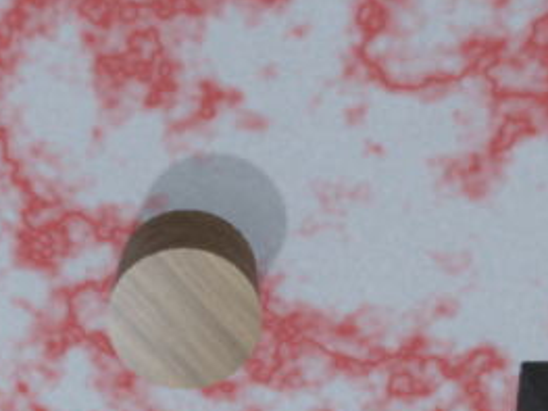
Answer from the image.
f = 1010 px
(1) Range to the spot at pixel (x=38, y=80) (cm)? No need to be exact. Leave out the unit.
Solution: 23
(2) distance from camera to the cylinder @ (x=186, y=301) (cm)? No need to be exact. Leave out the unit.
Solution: 22
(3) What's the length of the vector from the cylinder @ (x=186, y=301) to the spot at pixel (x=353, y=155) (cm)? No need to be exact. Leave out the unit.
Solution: 5
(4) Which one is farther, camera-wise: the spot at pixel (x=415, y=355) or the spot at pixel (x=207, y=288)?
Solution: spot at pixel (x=415, y=355)
